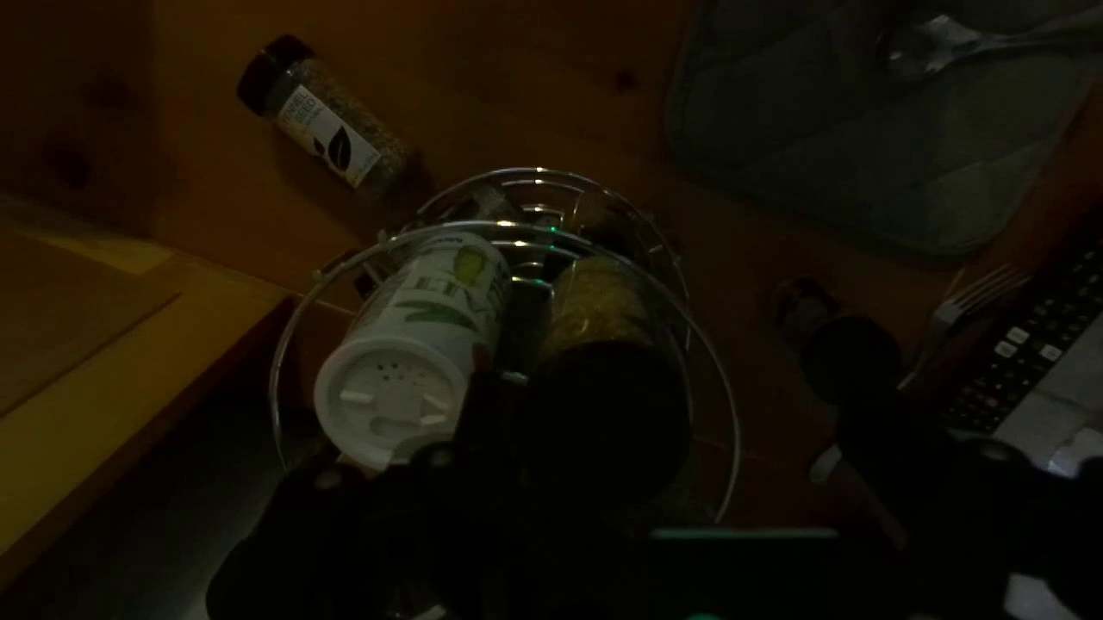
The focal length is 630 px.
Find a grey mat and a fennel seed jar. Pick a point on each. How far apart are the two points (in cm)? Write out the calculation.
Grey mat: at (862, 146), depth: about 34.8 cm
Fennel seed jar: at (332, 125), depth: about 32.6 cm
Difference across the image: about 28.4 cm
Depth difference = 34.8 - 32.6 = 2.2 cm
Distance = sqrt(difference across the image^2 + depth difference^2) = sqrt(28.4^2 + 2.2^2) = 28.5 cm
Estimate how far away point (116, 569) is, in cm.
32.9
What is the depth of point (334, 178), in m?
0.382
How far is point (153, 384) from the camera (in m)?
0.304
